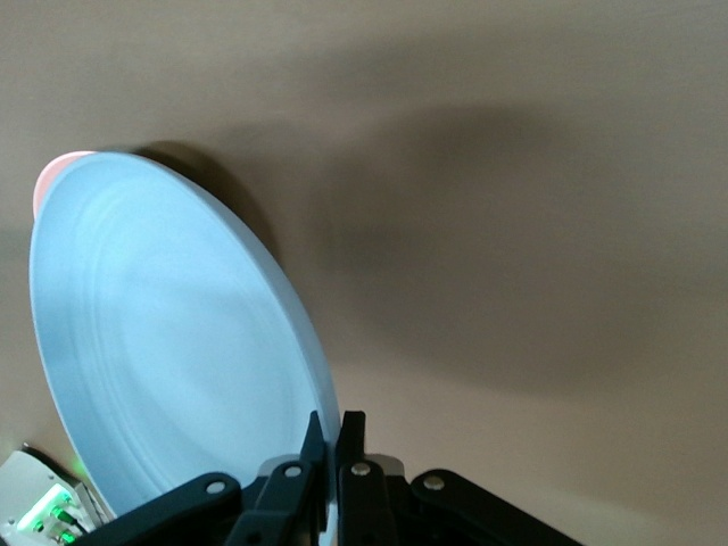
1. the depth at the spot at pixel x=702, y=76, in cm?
Roughly 20.6 cm from the viewpoint.
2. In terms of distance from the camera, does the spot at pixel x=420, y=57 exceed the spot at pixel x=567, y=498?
No
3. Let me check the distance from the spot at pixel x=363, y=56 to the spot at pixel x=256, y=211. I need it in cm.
Around 14.1 cm, point to point.
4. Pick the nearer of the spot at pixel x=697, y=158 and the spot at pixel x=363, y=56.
The spot at pixel x=697, y=158 is closer to the camera.
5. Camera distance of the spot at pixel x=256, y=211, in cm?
The camera is 34.0 cm from the spot at pixel x=256, y=211.
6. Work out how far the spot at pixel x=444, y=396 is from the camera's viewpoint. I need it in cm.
36.3 cm.
